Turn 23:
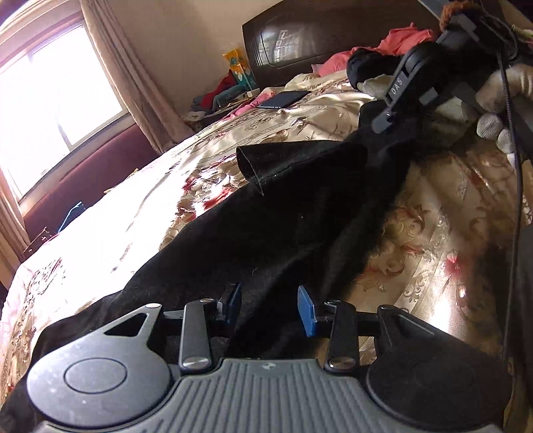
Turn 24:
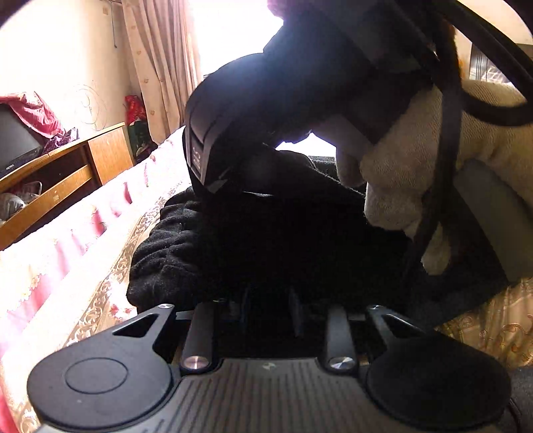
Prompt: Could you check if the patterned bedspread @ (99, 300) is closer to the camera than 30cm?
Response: Yep.

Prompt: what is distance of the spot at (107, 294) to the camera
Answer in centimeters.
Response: Around 18.1cm.

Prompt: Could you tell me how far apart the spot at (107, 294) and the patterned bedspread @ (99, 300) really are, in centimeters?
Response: Around 1.0cm.

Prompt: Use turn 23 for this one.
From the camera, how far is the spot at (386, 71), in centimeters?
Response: Around 51.2cm.

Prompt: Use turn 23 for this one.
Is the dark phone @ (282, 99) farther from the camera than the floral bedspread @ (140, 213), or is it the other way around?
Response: The dark phone.

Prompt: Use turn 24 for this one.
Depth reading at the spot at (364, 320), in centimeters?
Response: Around 8.6cm.

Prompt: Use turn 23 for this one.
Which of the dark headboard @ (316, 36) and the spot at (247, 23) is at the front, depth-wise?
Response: The dark headboard @ (316, 36).

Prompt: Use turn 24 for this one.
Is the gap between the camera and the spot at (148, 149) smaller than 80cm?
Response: Nope.

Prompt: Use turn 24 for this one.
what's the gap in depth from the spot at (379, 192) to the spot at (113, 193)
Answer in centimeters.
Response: Around 31.9cm.

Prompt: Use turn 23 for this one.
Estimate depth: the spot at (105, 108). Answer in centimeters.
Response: Around 173.1cm.

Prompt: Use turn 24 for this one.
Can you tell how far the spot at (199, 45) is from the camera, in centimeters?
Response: Around 165.1cm.

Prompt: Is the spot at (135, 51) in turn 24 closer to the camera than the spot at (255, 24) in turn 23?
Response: Nope.

